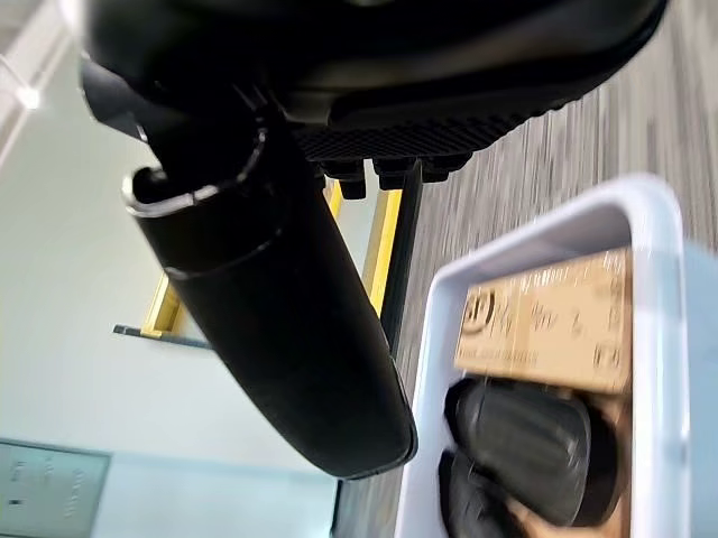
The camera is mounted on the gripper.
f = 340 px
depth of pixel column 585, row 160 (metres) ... 0.934
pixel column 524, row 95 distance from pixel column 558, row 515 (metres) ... 0.386
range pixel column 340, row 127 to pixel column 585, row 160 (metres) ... 1.114
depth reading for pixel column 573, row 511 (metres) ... 0.295
